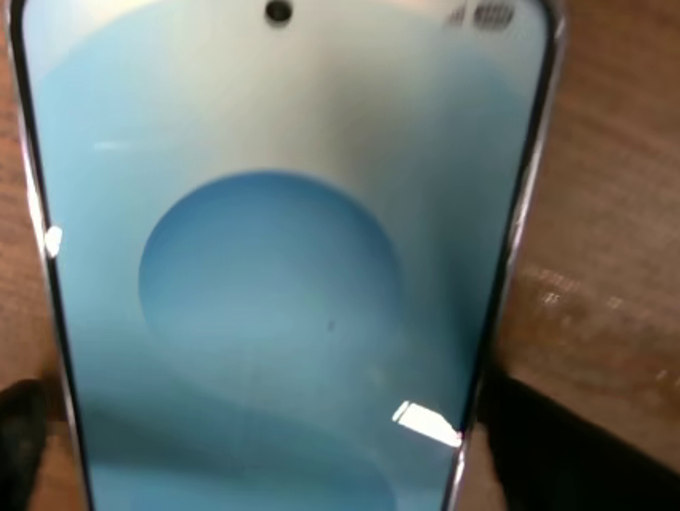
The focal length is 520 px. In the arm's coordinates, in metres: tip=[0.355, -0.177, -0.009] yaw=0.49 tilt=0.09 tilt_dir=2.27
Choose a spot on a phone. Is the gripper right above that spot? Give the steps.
Phone: at (284, 114)
Going straight down, the gripper lands at: (267, 408)
Error right in the image: about 0.002 m
Error up in the image: about 0.055 m
Image right, in the arm's axes = (cos(yaw), sin(yaw)) = (cos(0.49), sin(0.49)) = (0.882, 0.471)
Image up, in the arm's axes = (-sin(yaw), cos(yaw)) = (-0.471, 0.882)
Move = error right * image right + error up * image up = 0.002 * (0.882, 0.471) + 0.055 * (-0.471, 0.882) = (-0.024, 0.049) m
Goal = tip + move = (0.355, -0.177) + (-0.024, 0.049) = (0.331, -0.128) m
Distance to move = sqrt((-0.024)^2 + 0.049^2) = 0.055 m
Lined up (within 0.02 m)? 0.055 >= 0.02, so no
